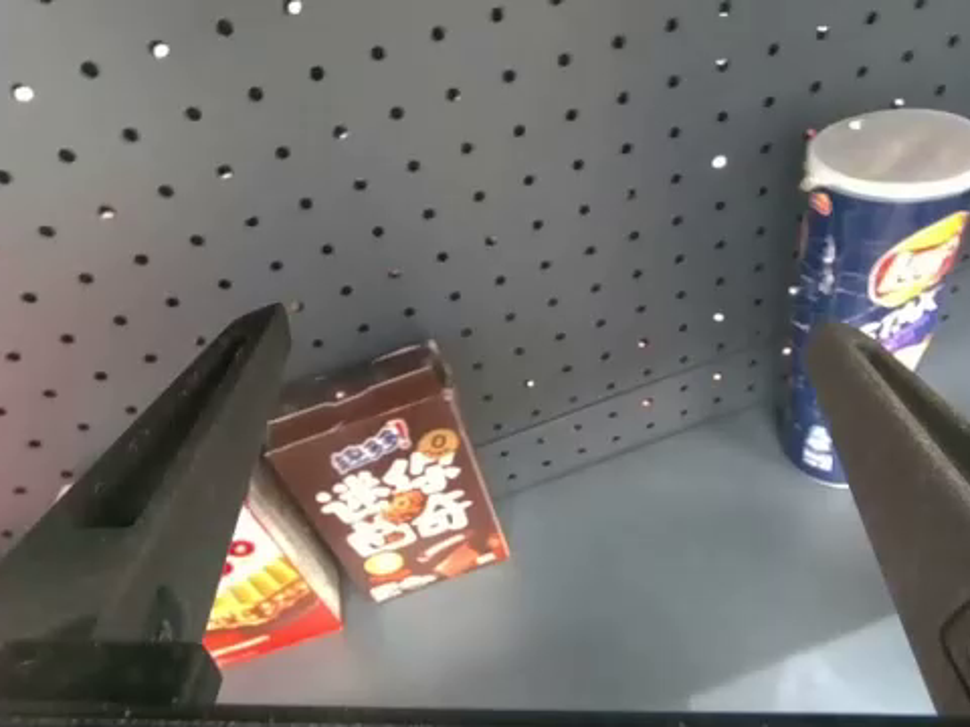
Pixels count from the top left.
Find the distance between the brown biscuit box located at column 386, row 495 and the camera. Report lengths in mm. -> It's 349 mm away.
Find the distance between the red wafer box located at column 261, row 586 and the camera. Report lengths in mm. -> It's 354 mm away.
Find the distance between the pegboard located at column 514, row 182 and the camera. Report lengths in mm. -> It's 313 mm away.
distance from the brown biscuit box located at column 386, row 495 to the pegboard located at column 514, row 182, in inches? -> Around 6.7 in, point to point.
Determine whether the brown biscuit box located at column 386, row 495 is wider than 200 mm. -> no
